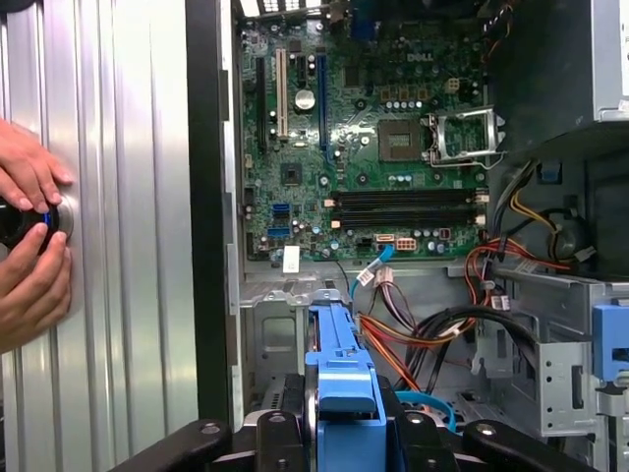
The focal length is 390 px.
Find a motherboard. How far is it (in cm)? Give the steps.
Position in the image: (344, 182)
Endpoints: (362, 40), (365, 257)
Size in pixels = √((365 - 362)² + (257 - 40)²) = 217 px
Physical size ≈ 21.8 cm
Depth = focal length × physical size / size in pixels = 390 × 21.8 / 217 = 39.2 cm
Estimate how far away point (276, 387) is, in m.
0.403
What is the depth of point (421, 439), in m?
0.100
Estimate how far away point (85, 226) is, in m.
0.411
